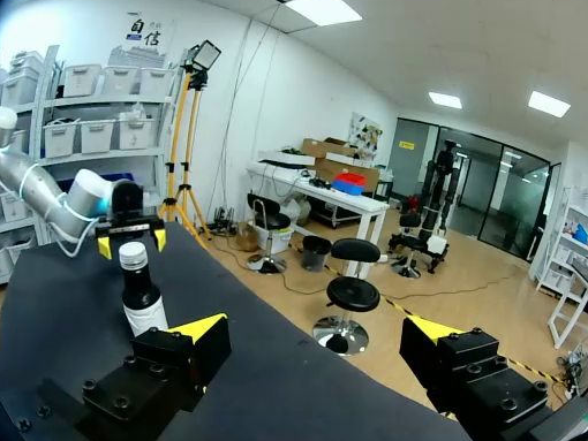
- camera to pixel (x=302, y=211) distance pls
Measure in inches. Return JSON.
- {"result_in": 123.7}
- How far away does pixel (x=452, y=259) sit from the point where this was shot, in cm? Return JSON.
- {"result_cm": 286.1}
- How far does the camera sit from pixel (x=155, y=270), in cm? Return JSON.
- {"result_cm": 56.5}
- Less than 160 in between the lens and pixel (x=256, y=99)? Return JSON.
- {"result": true}
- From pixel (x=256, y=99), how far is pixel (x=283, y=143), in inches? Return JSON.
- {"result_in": 27.7}
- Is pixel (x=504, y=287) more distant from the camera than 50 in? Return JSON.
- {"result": true}
